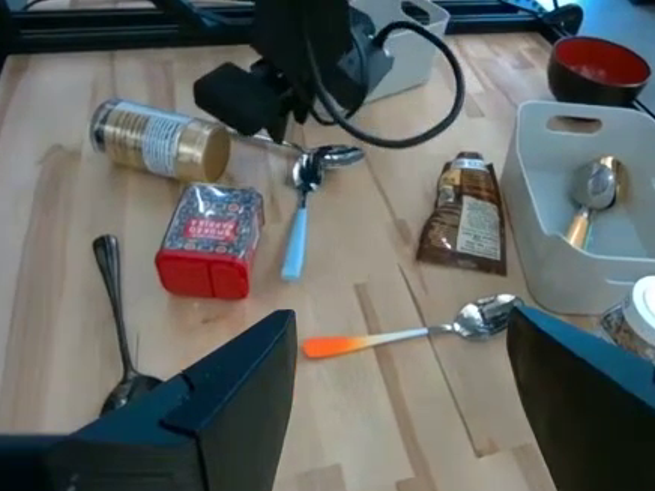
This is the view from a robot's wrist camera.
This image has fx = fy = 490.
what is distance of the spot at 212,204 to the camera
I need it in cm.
approx. 39.3 centimeters

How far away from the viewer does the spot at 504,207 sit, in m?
approx. 0.457 meters

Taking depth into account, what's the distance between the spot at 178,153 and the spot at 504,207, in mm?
approx. 303 millimeters

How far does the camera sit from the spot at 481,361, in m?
approx. 0.357 meters

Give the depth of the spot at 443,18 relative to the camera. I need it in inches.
approx. 22.1 inches

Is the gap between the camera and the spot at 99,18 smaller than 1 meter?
yes

